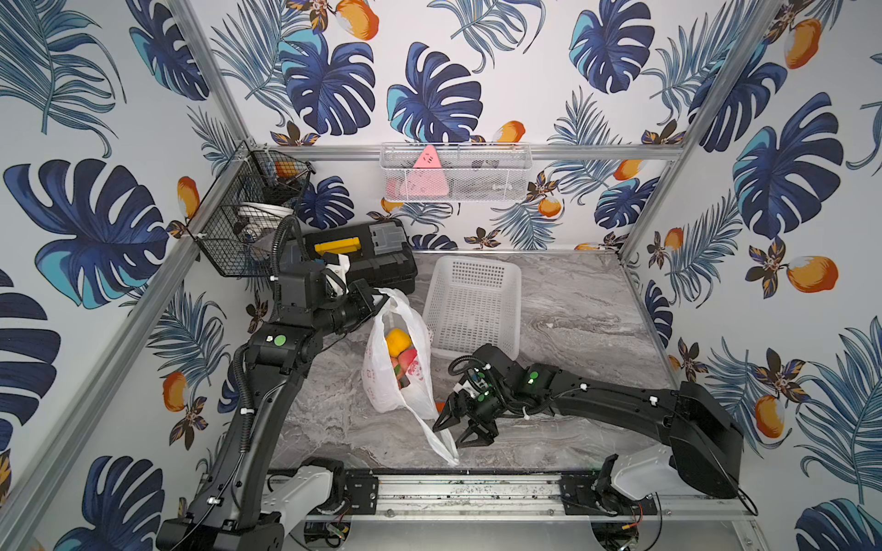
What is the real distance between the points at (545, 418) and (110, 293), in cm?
91.9
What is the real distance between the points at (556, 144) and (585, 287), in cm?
47.0
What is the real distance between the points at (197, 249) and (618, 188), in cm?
114.3
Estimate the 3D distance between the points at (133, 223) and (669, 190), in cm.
130.4
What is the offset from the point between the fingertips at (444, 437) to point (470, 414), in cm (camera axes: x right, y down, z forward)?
4.9, -7.3, -6.7
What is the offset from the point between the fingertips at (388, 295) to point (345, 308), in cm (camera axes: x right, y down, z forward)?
-5.6, 2.1, -11.4
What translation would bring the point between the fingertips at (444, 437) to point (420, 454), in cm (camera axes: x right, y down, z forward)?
-5.7, 8.2, 9.8
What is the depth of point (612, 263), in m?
1.219
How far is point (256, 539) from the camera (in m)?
0.392
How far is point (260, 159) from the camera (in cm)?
93.9
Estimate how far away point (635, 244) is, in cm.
118.9
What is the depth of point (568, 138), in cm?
93.7
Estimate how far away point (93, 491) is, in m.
0.532
